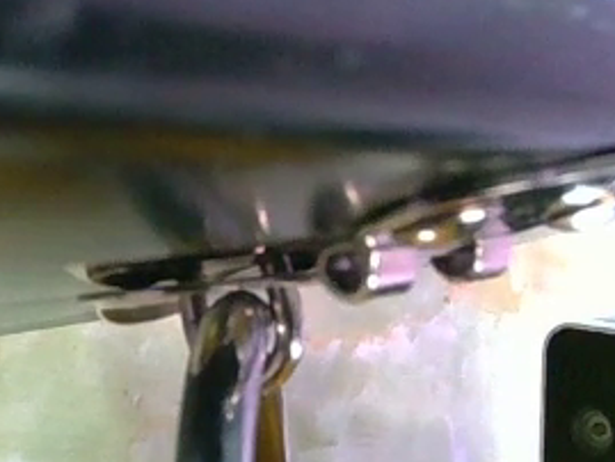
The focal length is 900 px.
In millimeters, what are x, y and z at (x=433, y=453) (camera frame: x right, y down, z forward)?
(41, 74, 303)

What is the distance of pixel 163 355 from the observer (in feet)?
0.634

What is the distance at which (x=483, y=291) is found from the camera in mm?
355

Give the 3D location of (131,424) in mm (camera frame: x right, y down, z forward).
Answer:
(-36, 40, 183)

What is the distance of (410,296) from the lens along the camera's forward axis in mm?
299

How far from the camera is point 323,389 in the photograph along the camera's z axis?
0.248 m

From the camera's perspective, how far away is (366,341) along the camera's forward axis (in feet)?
0.892

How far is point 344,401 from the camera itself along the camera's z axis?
0.843 feet

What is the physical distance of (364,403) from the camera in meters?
0.267

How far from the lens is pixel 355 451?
25.9cm

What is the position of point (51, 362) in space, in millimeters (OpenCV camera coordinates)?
(-48, 25, 167)

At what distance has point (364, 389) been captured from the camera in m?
0.268
